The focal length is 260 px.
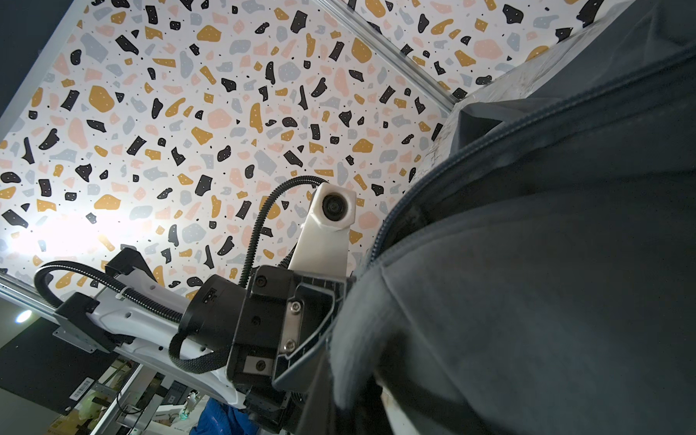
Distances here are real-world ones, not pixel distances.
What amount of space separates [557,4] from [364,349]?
61.9 cm

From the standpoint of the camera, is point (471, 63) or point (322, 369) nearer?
point (322, 369)

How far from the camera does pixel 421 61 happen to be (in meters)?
0.72

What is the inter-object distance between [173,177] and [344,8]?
63.4 cm

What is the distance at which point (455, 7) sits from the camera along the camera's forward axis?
0.54m

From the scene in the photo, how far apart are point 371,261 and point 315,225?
118mm

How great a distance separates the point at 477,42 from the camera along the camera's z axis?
1.889 feet

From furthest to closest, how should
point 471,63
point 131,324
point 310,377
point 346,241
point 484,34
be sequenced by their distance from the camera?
point 471,63
point 484,34
point 131,324
point 346,241
point 310,377

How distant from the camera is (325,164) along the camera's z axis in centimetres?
76.4

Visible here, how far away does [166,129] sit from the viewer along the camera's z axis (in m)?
0.69

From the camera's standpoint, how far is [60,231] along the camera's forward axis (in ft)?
2.17

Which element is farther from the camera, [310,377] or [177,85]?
[177,85]

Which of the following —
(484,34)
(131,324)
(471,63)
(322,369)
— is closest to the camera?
(322,369)

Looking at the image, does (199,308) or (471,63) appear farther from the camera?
(471,63)

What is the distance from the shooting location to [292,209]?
75.6 centimetres

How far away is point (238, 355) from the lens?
0.17 meters

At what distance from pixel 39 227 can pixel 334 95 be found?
833 mm

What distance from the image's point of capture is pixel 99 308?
28.1cm

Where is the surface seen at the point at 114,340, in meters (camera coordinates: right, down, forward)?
(-0.292, 0.144, 0.322)

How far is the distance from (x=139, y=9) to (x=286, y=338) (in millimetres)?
916

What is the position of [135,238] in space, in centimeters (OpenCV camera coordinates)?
(-57.5, 5.4, 69.5)

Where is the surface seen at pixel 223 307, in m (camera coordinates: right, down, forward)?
(-0.109, 0.074, 0.228)
